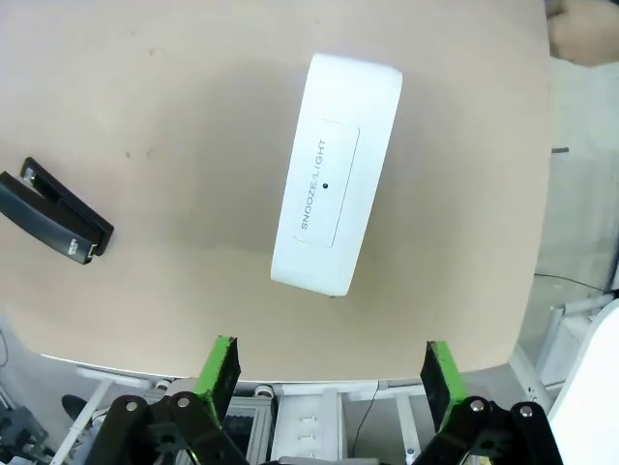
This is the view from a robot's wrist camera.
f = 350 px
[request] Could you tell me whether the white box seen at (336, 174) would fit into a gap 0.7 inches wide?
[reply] No.
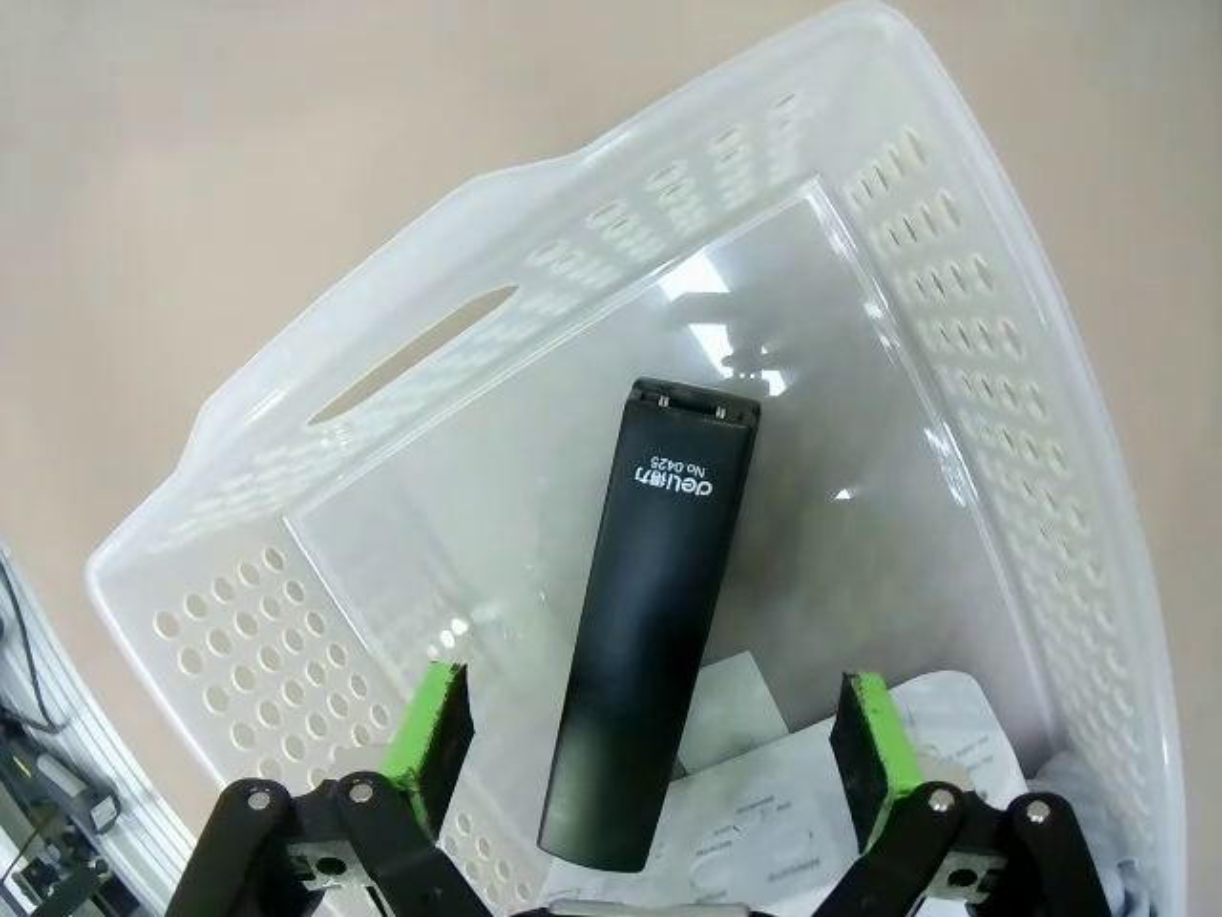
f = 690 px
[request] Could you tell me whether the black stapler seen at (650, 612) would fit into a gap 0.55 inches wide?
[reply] No.
